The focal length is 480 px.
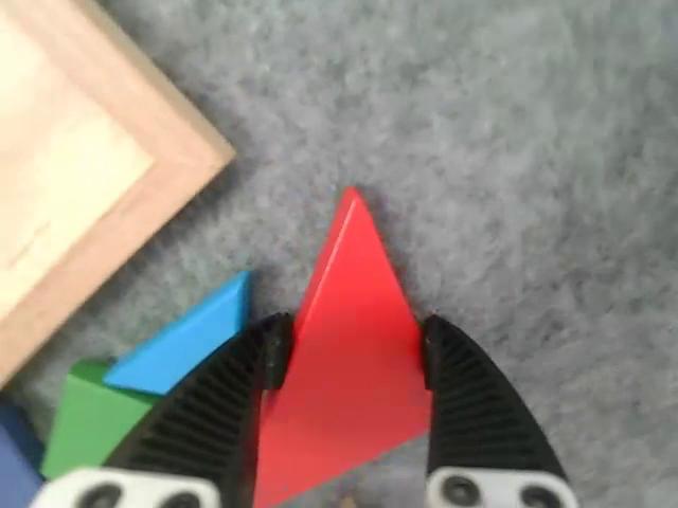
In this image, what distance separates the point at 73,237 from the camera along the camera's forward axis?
4.24 inches

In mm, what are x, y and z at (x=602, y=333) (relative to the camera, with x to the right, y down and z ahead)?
(68, 22, 122)

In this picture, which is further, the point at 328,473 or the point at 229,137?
the point at 328,473

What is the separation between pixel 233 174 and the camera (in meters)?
0.104

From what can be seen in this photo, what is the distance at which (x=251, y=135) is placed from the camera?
100 millimetres

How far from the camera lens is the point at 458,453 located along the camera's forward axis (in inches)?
3.20

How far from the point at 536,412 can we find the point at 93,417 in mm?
117

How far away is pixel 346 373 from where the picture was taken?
0.116 m

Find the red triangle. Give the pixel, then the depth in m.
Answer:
(354,360), 0.115 m

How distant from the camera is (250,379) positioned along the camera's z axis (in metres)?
0.098

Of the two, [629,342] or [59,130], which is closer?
[59,130]

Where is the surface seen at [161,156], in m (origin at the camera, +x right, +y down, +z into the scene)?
(-0.033, -0.018, 0.092)

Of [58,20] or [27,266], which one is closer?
[58,20]

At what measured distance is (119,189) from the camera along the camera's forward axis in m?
0.102

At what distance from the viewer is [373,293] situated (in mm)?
107

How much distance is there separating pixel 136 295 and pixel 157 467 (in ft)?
0.166

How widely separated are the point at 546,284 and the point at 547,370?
0.027 metres
